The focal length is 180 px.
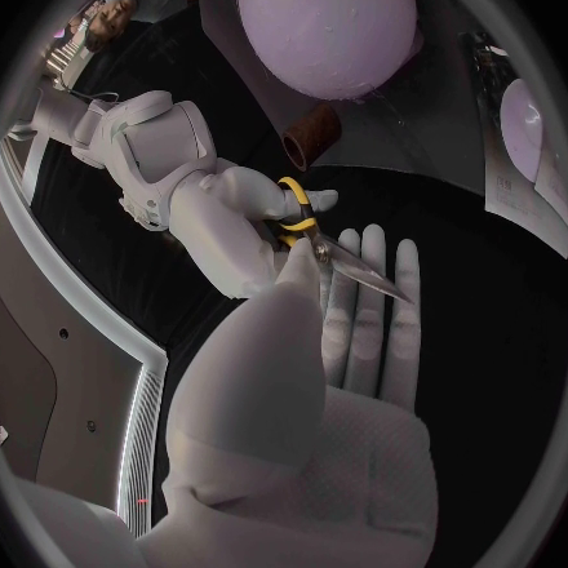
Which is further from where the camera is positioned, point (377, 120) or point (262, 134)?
point (262, 134)

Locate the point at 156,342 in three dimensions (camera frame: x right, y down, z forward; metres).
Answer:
(-1.169, 0.423, 1.314)

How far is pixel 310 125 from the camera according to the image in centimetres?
29.3

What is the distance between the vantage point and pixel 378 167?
0.29 meters

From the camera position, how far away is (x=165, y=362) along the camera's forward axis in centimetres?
131.9

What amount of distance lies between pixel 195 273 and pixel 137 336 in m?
0.75

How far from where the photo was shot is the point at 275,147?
3.583ft

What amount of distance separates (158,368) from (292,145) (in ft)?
5.40

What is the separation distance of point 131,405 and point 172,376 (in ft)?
1.31

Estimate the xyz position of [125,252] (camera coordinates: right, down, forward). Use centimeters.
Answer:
(-117.1, -20.5, 97.3)

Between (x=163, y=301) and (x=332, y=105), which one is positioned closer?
(x=332, y=105)

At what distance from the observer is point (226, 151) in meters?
1.00

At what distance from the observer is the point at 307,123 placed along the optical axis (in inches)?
11.53

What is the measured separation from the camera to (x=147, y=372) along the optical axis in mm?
1117

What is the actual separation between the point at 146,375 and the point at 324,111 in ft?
5.60

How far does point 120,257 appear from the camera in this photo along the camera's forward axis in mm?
967

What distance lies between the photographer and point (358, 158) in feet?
1.06

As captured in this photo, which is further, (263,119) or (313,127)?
(263,119)

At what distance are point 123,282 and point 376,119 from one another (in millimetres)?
1657

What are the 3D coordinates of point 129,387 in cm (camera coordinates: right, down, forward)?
(-118.2, 62.8, 92.4)

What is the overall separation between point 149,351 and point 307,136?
5.555 feet
